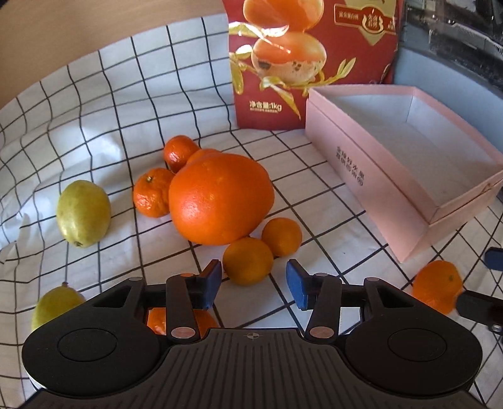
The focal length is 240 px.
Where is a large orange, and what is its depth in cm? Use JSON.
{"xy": [220, 198], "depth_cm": 14.6}
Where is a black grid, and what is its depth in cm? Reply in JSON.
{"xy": [289, 156], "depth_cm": 26.2}
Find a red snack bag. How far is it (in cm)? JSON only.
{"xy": [287, 47], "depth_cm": 21.3}
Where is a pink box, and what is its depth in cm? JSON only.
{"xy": [421, 170], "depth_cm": 23.0}
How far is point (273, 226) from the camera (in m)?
0.17
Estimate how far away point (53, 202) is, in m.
0.20
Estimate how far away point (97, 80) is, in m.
0.22
